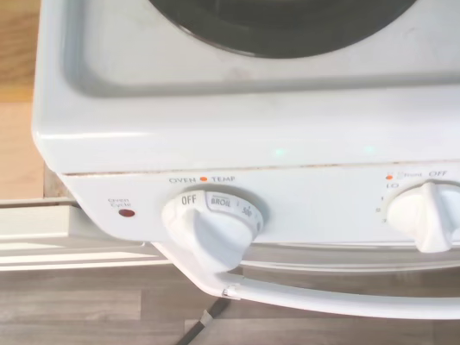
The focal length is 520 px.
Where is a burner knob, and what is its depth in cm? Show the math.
Location: (431, 216)
Endpoints: (410, 237), (452, 183)
Apparent span = √((452 - 410)² + (237 - 183)²) = 68 px
Real span ≈ 4.1 cm
Distance from the camera = focal length × real span / apparent span = 520 × 4.1 / 68 = 31.4 cm
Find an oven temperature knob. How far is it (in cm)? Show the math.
Location: (211, 228)
Endpoints: (169, 200), (248, 248)
Apparent span = √((248 - 169)² + (248 - 200)²) = 92 px
Real span ≈ 5.5 cm
Distance from the camera = focal length × real span / apparent span = 520 × 5.5 / 92 = 31.1 cm
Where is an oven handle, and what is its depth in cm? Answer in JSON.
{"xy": [388, 301], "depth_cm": 38.8}
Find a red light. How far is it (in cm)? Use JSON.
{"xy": [126, 211], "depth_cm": 31.8}
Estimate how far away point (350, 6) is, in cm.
26.6
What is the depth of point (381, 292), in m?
1.165
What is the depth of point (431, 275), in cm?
116.7
